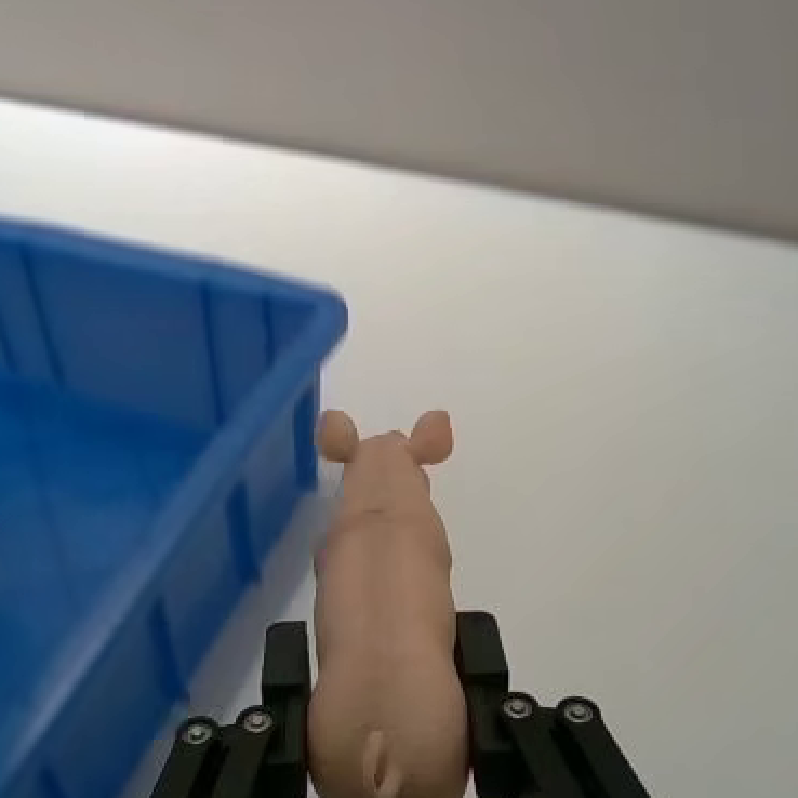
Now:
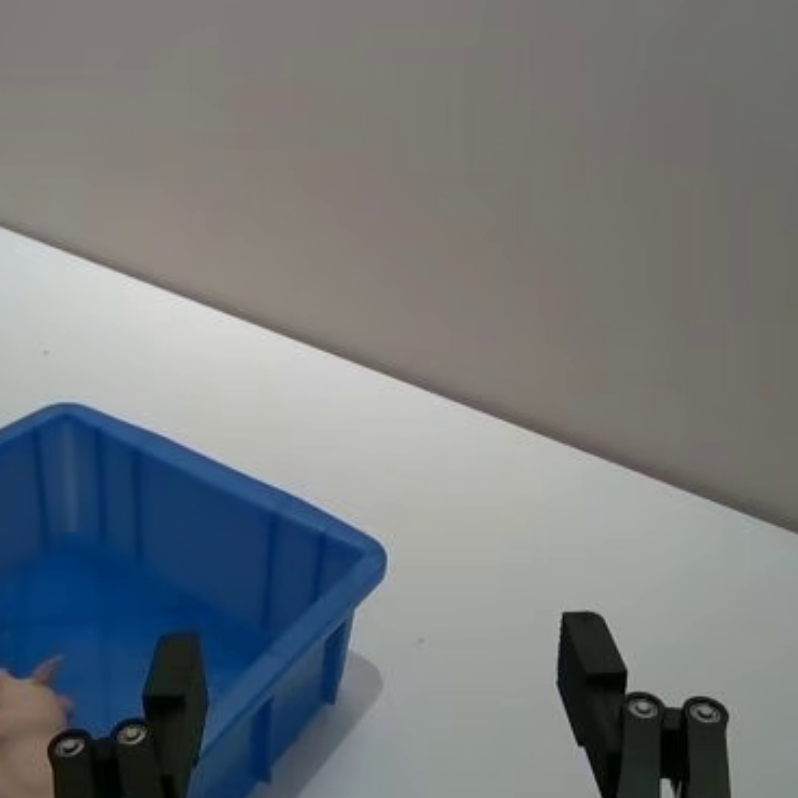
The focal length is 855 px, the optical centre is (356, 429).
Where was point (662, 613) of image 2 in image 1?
[649, 339]
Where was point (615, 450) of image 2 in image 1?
[566, 189]
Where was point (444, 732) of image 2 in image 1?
[442, 497]
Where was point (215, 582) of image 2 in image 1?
[152, 388]
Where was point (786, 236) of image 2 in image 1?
out of view
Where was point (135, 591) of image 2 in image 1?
[63, 417]
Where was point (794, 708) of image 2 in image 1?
out of view
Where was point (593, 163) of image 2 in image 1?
out of view
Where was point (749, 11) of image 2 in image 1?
out of view
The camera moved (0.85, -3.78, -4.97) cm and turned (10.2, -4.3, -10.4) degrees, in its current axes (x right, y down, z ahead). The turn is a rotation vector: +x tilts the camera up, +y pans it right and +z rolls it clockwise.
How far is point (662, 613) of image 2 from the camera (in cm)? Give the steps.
Same point in image 1: (649, 339)
Lens distortion: small
Corrected for the turn = (649, 339) rotated by (-10.2, 4.3, 10.4) degrees = (721, 553)
Parallax in y = 553 − 613 = -60 px
Pixels from centre = 553 − 429 = 124 px
Depth = (focal length × move down − pixels from centre × move ahead) / parallax = (855 × (-3.78) − 124 × (-4.97)) / (-60) = (-3231.9 − (-616.28)) / (-60) = -2615.62 / (-60) = 43.6 cm
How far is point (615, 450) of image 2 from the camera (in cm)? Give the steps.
Same point in image 1: (566, 189)
Lens distortion: small
Corrected for the turn = (566, 189) rotated by (-10.2, 4.3, 10.4) degrees = (654, 389)
Parallax in y = 389 − 450 = -61 px
Pixels from centre = 389 − 429 = -40 px
Depth = (focal length × move down − pixels from centre × move ahead) / parallax = (855 × (-3.78) − (-40) × (-4.97)) / (-61) = (-3231.9 − 198.8) / (-61) = -3430.7 / (-61) = 56.2 cm
